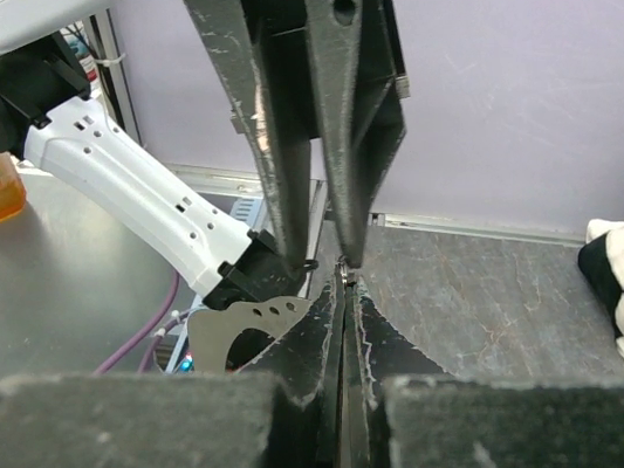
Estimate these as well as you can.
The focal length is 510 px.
Measured in 3D, the distance from the surface at (116, 67) to the surface at (212, 427) is 738 mm.
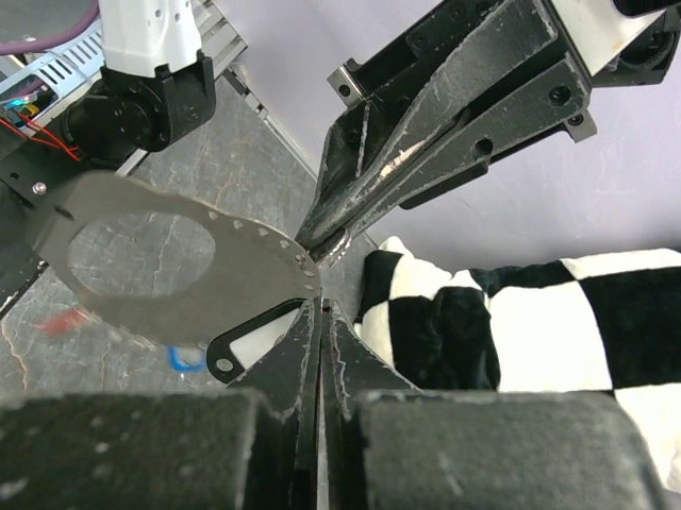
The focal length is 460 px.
Measured in 3D, the distance from the surface at (30, 270) to the surface at (291, 22) is 463 mm.
